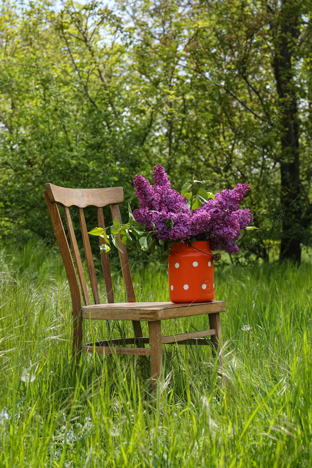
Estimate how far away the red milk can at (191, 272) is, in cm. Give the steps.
Endpoints: (194, 241), (194, 302)
True span ≈ 23.9 cm
Apparent span = 302 − 241 = 61 px
Focal length ≈ 1280 px
Depth = focal length × true span / apparent span = 1280 × 23.9 / 61 = 501.5 cm
